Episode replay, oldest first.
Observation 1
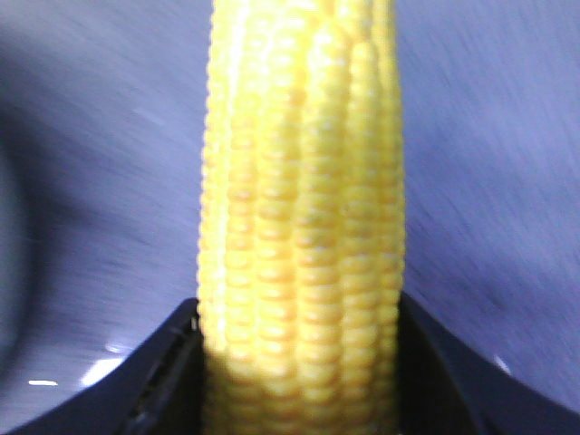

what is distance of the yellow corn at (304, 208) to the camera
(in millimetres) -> around 85 millimeters
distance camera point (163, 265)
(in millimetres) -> around 253 millimeters
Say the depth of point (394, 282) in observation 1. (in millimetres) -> around 93 millimeters
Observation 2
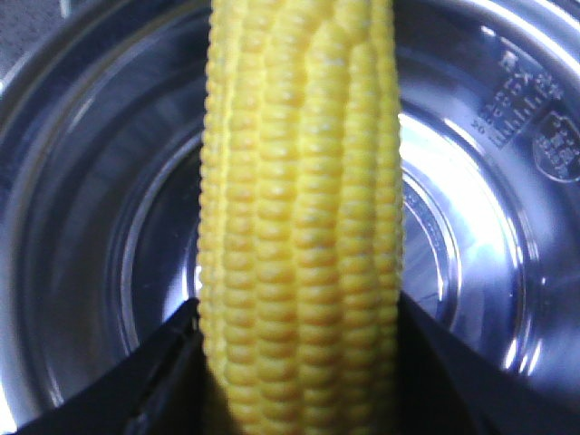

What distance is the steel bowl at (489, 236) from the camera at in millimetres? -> around 192 millimeters
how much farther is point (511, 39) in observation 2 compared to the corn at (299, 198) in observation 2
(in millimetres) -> around 72 millimeters
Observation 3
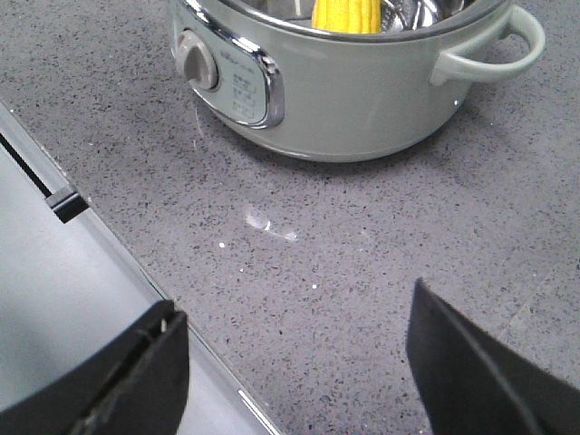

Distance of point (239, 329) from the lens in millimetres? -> around 295 millimeters
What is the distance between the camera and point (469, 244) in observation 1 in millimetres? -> around 247 millimeters
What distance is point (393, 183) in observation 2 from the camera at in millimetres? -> around 93 millimeters
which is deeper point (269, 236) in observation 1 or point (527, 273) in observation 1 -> point (527, 273) in observation 1
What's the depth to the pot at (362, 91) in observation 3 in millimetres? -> around 274 millimeters
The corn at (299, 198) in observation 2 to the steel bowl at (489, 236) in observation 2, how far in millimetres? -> around 137 millimeters
